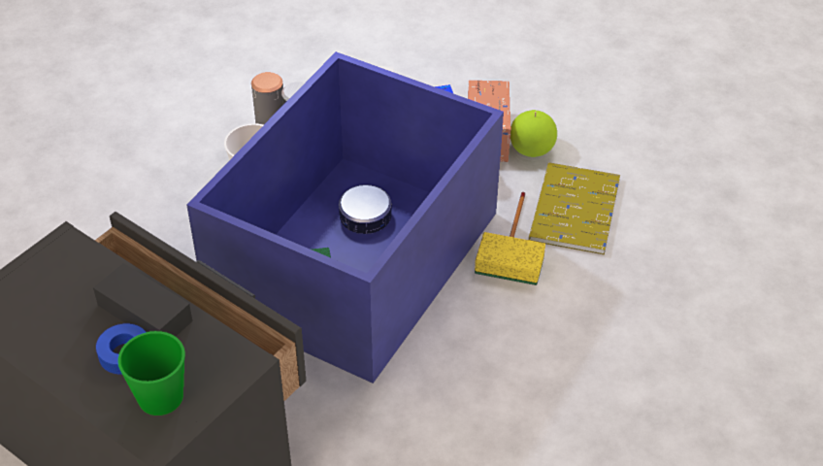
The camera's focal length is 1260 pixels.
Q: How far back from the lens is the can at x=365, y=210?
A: 2.02 metres.
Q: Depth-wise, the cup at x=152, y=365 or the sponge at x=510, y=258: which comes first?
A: The cup.
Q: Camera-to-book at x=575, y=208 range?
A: 2.07 metres.
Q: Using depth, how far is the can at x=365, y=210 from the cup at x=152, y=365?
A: 0.63 metres.
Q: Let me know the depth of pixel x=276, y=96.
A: 2.10 metres.
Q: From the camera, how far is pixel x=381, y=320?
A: 1.77 metres.
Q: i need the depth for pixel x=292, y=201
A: 2.04 metres.
